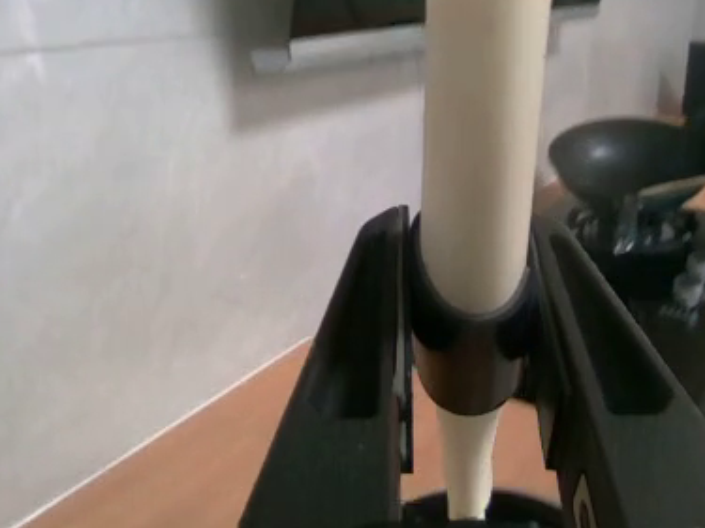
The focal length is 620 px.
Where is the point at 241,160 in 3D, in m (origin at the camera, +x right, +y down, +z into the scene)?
(-0.129, -0.123, 0.745)

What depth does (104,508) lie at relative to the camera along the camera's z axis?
59.6 centimetres

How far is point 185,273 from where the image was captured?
72.6 cm

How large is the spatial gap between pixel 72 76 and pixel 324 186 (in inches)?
13.53

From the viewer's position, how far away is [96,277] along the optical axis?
0.641m

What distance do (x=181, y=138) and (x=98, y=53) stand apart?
4.66 inches

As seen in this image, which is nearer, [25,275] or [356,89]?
[25,275]

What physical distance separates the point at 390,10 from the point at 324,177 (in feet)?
0.835

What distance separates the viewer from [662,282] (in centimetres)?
83.0

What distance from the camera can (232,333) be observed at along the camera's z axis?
0.797 meters

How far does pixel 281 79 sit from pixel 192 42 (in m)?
0.116

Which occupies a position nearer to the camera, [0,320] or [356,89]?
[0,320]

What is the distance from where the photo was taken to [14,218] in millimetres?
566

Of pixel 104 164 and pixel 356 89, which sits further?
pixel 356 89

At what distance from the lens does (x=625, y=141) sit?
42.09 inches

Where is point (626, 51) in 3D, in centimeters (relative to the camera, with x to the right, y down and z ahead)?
(69.3, -53.8, 147.2)

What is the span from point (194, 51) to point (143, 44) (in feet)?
0.191

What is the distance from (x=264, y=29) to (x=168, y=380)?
0.422 m

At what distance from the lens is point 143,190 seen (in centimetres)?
65.8

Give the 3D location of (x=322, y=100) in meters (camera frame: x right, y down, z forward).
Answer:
(-0.037, -0.212, 0.798)

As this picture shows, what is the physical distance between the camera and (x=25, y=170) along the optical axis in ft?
1.848
